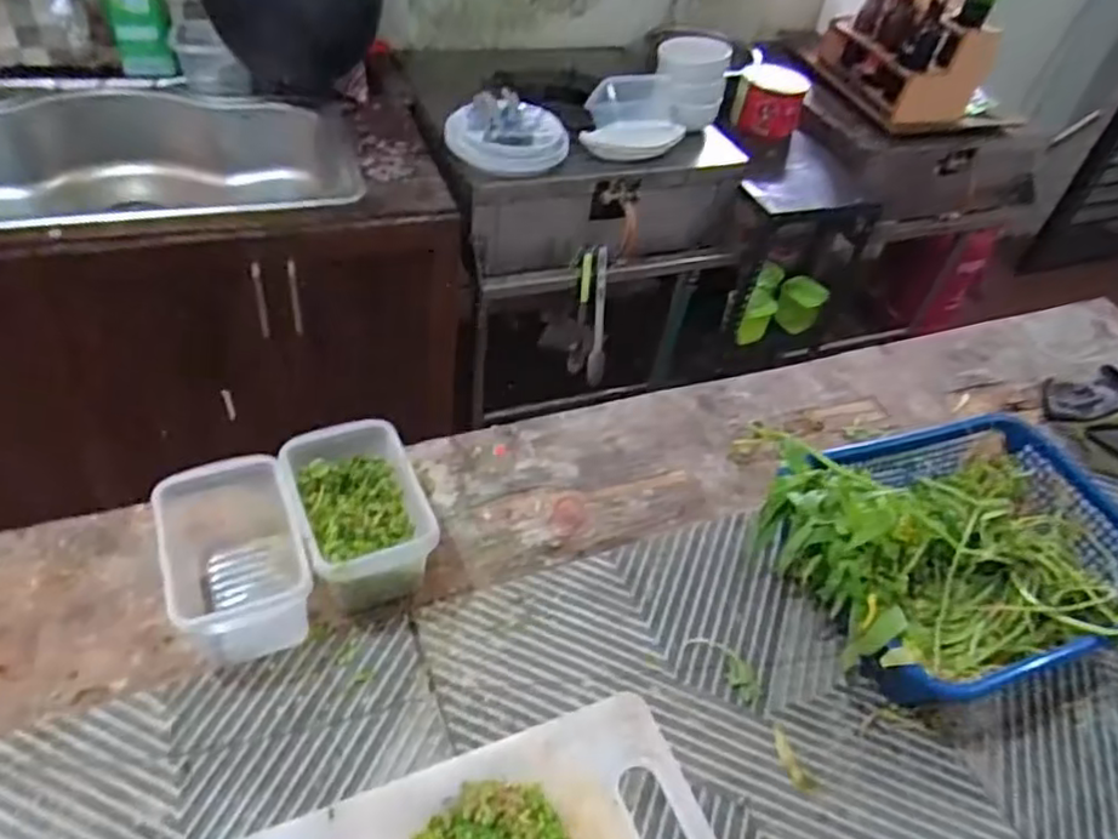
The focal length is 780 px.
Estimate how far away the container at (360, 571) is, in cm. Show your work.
Edges: (334, 425), (393, 599)
Physical size ≈ 17.0 cm
Apparent size = √((393 - 334)² + (599 - 425)²) = 184 px
Distance = focal length × physical size / apparent size = 780 × 17.0 / 184 = 72.1 cm
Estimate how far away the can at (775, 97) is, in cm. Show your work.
Edges: (783, 64), (758, 138)
Physical size ≈ 17.5 cm
Apparent size = √((783 - 758)² + (138 - 64)²) = 78 px
Distance = focal length × physical size / apparent size = 780 × 17.5 / 78 = 175.0 cm
